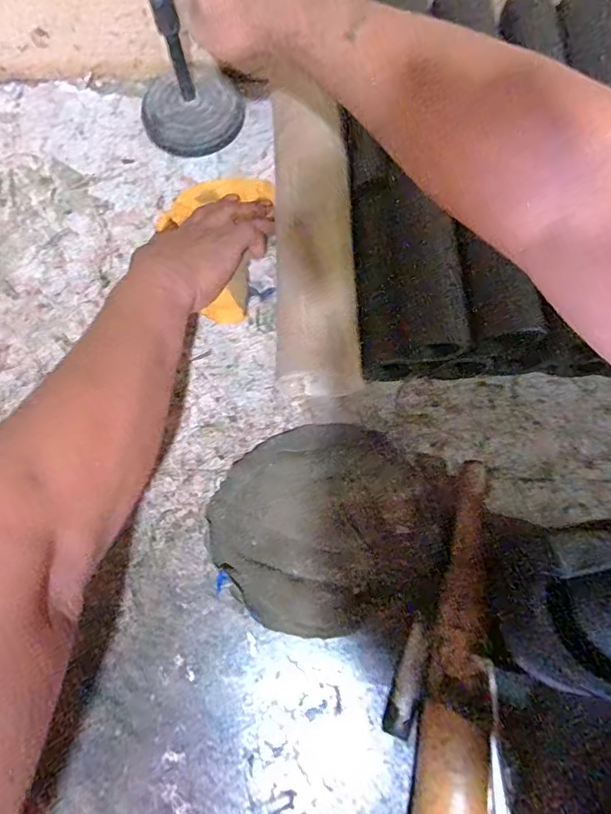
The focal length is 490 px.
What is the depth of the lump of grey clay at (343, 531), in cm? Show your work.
Endpoints: (205, 514), (451, 514)
Real span ≈ 19.8 cm
Span in the image = 451 - 205 = 246 px
Distance from the camera = focal length · real span / span in the image = 490 · 19.8 / 246 = 39.4 cm
